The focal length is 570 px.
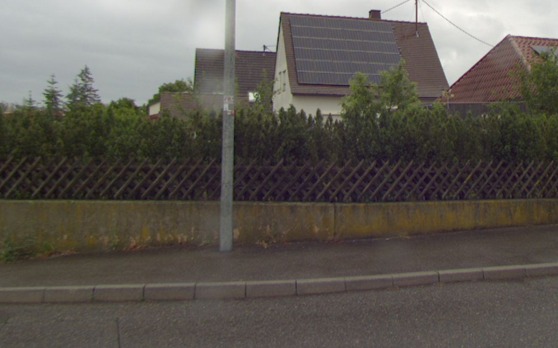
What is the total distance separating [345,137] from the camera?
27.5 ft

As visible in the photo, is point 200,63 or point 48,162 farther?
point 200,63

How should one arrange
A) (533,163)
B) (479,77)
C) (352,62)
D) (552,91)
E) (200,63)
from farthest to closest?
(200,63) > (352,62) > (479,77) > (552,91) > (533,163)

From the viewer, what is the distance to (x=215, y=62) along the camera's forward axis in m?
52.7

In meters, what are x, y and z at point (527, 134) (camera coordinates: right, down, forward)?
(3.77, -0.56, 8.31)

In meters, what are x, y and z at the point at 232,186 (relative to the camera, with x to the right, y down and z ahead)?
(-0.57, 0.14, 7.46)

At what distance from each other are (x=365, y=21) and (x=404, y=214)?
27525mm

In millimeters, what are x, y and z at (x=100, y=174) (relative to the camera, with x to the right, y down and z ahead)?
(-2448, -4, 8306)

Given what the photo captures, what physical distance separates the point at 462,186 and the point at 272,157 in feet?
9.23

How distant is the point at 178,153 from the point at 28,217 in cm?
217

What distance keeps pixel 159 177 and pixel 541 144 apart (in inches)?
224

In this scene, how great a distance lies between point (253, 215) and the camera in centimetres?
791

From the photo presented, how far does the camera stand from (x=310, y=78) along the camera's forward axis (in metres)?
30.3

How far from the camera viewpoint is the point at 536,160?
27.9 ft

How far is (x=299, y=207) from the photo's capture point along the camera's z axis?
783 centimetres

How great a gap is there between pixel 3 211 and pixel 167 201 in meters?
2.22

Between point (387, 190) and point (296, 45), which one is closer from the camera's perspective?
point (387, 190)

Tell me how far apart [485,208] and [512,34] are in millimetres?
15010

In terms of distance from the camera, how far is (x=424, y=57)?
107 ft

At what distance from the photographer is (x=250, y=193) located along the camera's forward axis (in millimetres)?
8341

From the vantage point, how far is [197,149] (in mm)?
8177

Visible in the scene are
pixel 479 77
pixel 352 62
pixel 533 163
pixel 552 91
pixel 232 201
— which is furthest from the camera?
pixel 352 62

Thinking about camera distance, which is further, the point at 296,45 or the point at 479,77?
the point at 296,45
